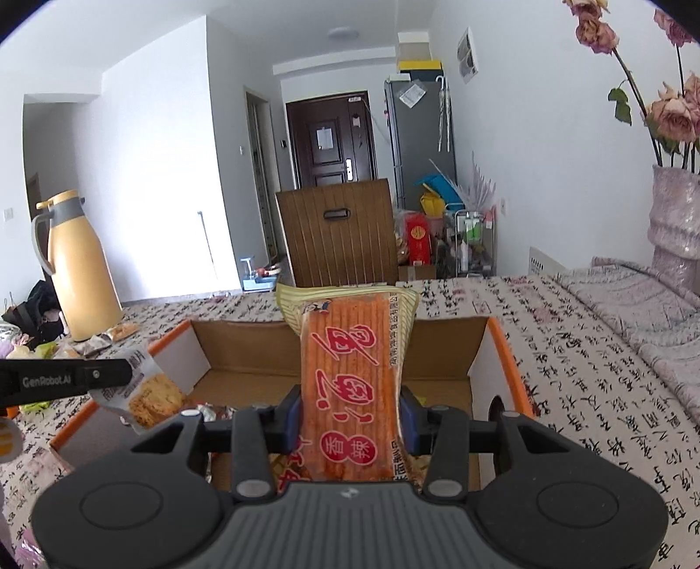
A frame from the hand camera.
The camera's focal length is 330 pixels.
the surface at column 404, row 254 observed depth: 66.2 in
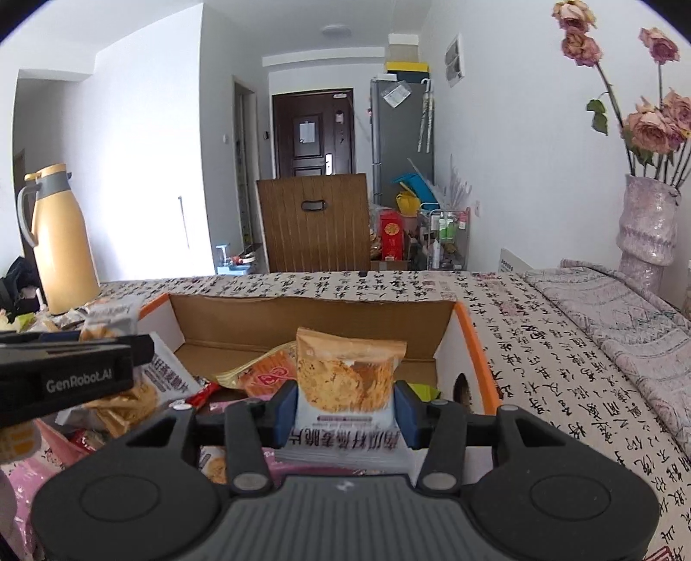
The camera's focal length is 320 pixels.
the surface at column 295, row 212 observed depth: 41.1 in
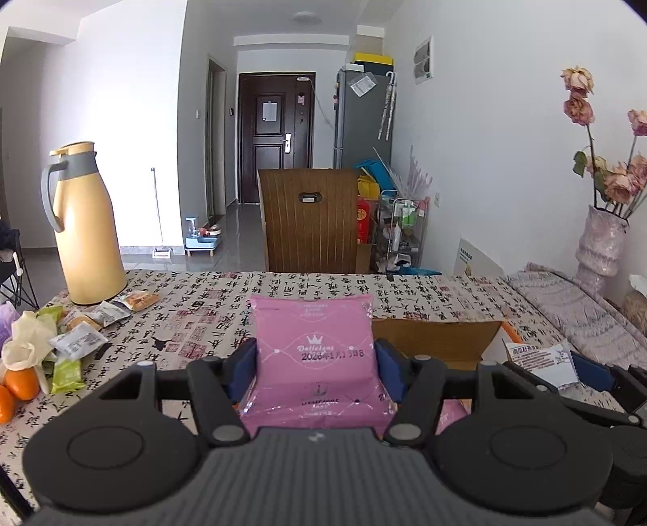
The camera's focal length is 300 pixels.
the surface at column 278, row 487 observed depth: 1.7 in
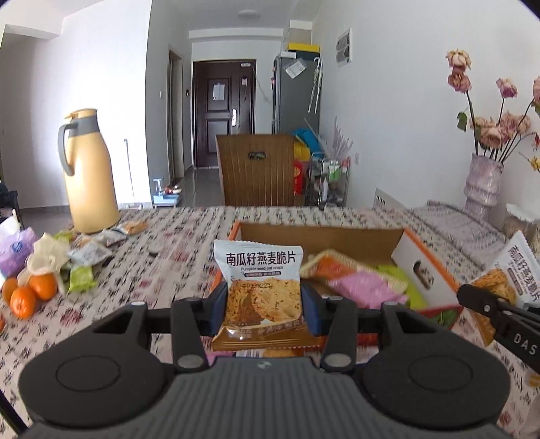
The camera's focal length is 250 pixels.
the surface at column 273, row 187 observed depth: 48.5 in
